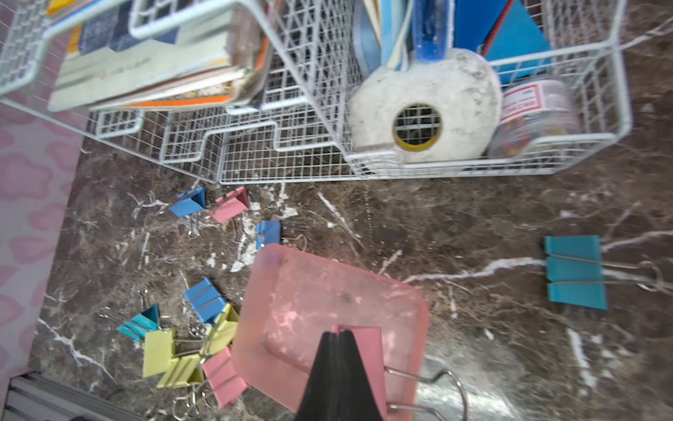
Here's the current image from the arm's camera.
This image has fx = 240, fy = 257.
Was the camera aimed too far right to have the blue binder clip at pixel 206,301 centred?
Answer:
yes
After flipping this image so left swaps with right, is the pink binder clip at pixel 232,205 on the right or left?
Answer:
right
